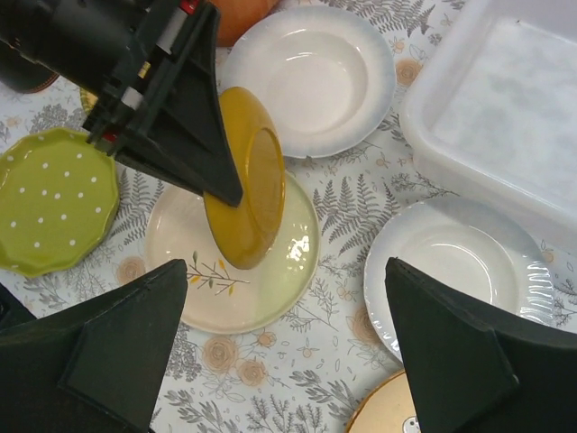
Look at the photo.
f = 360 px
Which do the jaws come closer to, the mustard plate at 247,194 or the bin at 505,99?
the mustard plate
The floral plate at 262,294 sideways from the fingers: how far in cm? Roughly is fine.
left by 3 cm
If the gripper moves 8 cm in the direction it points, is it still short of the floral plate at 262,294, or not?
yes
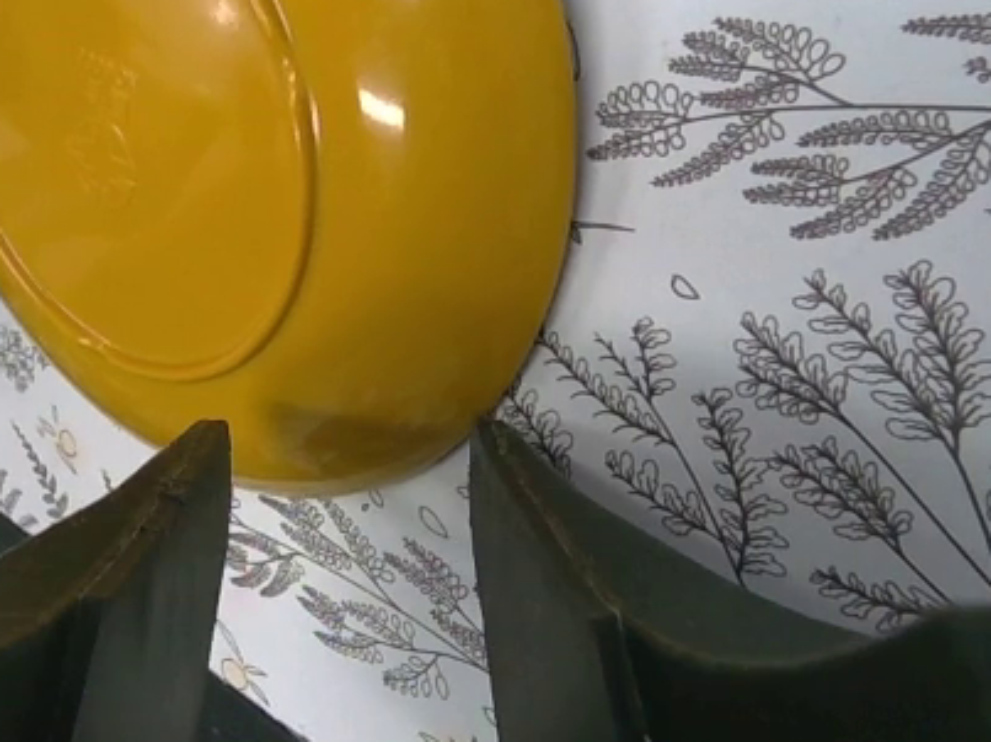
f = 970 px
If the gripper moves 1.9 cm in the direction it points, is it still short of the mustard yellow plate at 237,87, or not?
yes
